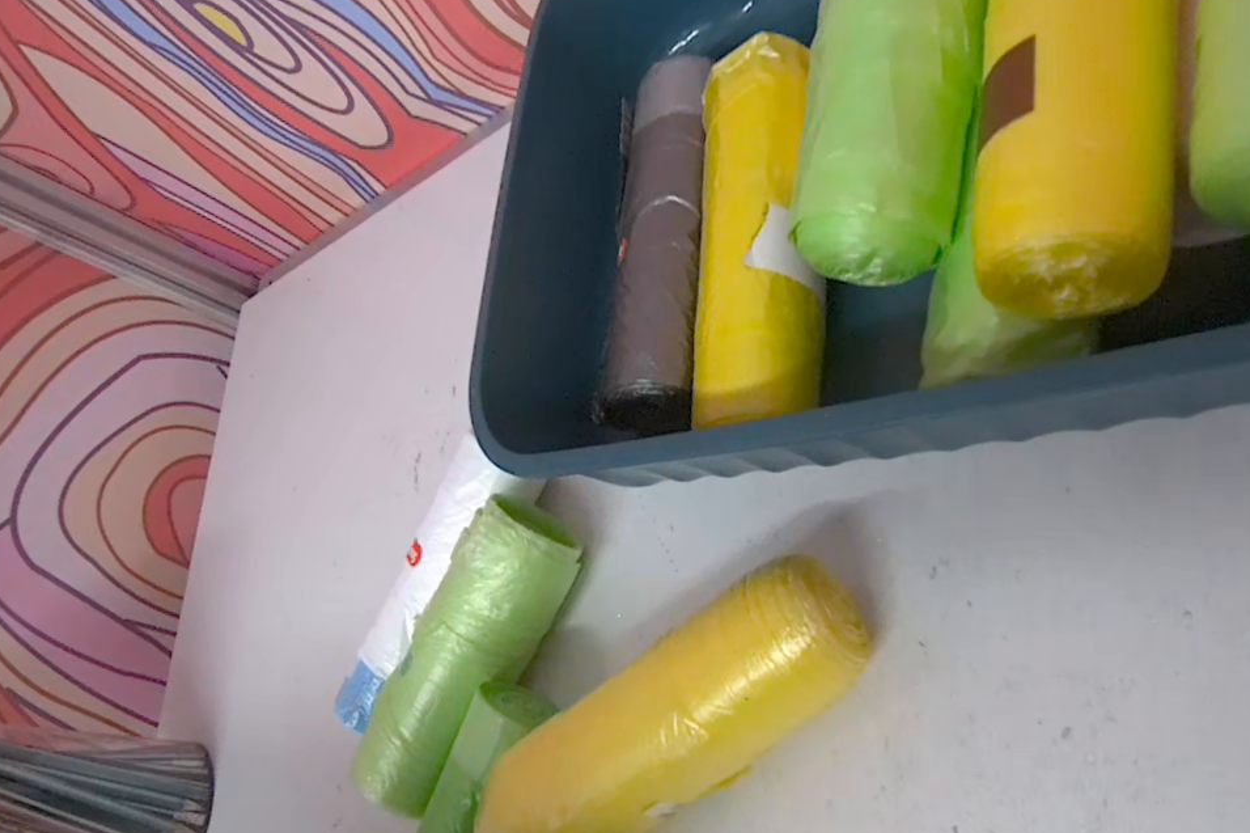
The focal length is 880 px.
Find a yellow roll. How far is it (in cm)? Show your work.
Position in the image: (771, 654)
Edge pixels: (626, 670), (712, 788)
Apparent size = √((712 − 626)² + (788 − 670)²) = 146 px
Real size ≈ 4.8 cm
Distance = focal length × real size / apparent size = 880 × 4.8 / 146 = 28.9 cm
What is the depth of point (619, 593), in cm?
38.7
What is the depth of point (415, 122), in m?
0.61
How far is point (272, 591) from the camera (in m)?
0.60
